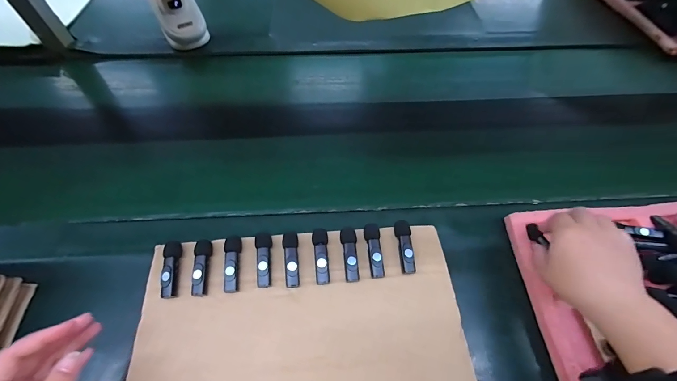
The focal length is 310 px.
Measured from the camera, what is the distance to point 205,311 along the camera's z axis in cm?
34.5

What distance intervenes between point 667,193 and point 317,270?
0.556 meters

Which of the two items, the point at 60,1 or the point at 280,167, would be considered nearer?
the point at 280,167

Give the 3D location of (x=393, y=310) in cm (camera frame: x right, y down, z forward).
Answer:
(6.2, 13.4, 34.8)

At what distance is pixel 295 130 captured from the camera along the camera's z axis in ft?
1.997

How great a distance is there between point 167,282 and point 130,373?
0.090m

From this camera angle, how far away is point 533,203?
0.480 metres

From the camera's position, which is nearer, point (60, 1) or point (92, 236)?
point (92, 236)

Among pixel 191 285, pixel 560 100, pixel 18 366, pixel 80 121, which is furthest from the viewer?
pixel 80 121

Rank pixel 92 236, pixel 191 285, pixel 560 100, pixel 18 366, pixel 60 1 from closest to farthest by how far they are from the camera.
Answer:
pixel 18 366, pixel 191 285, pixel 92 236, pixel 560 100, pixel 60 1

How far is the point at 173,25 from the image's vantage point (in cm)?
63.5

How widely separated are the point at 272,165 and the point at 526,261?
0.401 m

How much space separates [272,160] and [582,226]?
1.415 feet

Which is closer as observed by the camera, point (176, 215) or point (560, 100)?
point (176, 215)

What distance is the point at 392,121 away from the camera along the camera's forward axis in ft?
1.941

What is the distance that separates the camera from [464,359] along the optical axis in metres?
0.328

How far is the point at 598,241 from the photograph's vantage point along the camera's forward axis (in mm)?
318

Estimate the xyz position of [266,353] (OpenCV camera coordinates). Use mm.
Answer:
(-76, 172, 329)

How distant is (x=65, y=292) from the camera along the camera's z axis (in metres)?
0.408

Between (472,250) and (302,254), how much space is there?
0.234 metres

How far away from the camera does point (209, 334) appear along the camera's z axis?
33.5cm

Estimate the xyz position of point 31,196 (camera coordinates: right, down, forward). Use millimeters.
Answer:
(-546, 10, 555)

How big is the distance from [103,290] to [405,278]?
0.401 meters
